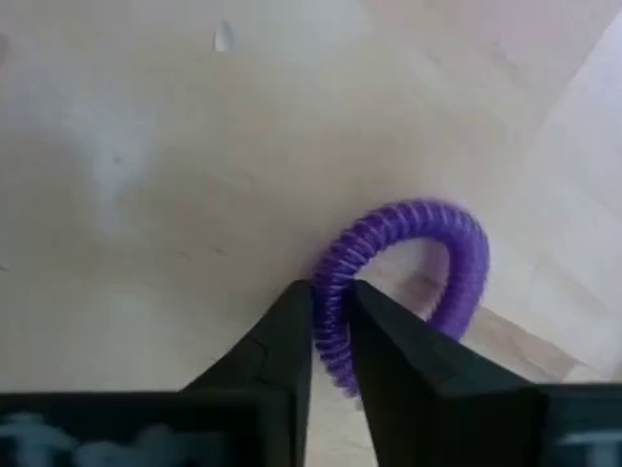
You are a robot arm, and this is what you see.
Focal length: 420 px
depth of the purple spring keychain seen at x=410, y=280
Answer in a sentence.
The image puts the purple spring keychain seen at x=410, y=280 at a depth of 118 millimeters.
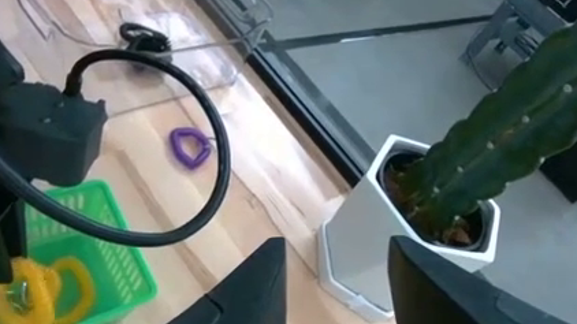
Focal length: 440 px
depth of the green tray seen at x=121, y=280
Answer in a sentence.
The image puts the green tray seen at x=121, y=280 at a depth of 363 millimeters.
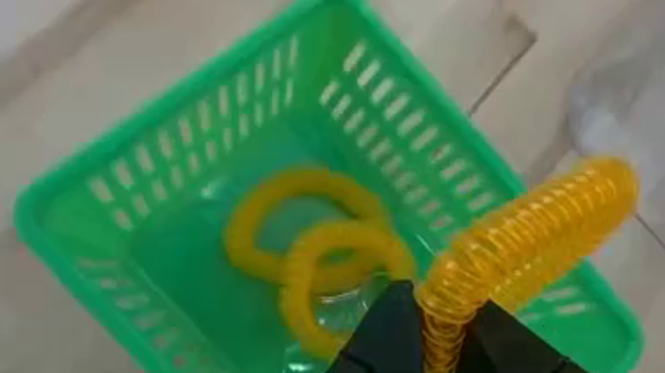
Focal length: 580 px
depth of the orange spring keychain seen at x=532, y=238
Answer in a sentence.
The image puts the orange spring keychain seen at x=532, y=238 at a depth of 92 millimeters.
